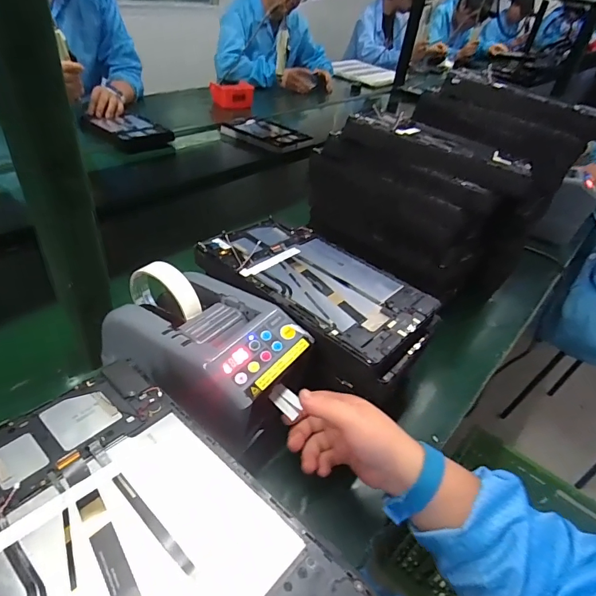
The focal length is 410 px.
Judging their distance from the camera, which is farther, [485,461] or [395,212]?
[485,461]

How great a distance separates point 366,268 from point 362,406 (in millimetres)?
194

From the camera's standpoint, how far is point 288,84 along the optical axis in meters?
1.936

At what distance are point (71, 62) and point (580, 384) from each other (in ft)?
6.140

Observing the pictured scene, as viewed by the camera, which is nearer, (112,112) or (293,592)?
(293,592)

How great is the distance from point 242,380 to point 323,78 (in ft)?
6.568

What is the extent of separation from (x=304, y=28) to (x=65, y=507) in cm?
236.4

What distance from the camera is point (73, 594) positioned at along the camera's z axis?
0.634ft

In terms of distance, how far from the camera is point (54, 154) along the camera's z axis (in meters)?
0.329

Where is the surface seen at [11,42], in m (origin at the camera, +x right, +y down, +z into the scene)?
(-0.193, -0.170, 0.277)

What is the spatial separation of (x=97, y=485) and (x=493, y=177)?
0.534 meters

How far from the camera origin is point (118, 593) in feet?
0.643

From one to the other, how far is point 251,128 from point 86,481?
1249 millimetres

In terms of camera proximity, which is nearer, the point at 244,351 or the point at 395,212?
the point at 244,351

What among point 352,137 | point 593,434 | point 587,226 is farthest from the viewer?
point 593,434

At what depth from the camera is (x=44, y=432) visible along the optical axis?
0.261 m

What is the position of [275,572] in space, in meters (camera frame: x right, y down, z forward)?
(-0.012, 0.151, 0.214)

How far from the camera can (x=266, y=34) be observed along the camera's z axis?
1.925 m

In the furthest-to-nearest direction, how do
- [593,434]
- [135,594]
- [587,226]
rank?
1. [593,434]
2. [587,226]
3. [135,594]

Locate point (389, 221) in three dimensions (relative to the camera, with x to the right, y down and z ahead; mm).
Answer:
(129, -107, 599)

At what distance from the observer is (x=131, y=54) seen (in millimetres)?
1436

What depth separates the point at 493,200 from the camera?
53.7 cm

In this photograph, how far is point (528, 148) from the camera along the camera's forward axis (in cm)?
63.9
